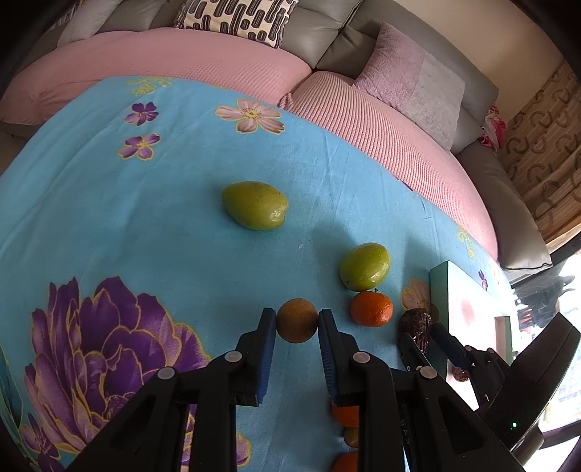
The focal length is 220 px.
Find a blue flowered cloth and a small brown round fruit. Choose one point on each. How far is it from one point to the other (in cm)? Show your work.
Blue flowered cloth: pixel (128, 272), depth ≈ 11.8 cm
Small brown round fruit: pixel (297, 317), depth ≈ 11.6 cm
Gap in the image plane ≈ 11.4 cm
Depth gap = 11.8 - 11.6 = 0.2 cm
Distance = √(gap in the image plane² + depth gap²) = √(11.4² + 0.2²) = 11.4 cm
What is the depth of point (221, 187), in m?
0.177
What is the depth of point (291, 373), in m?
0.137
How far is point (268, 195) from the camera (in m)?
0.161
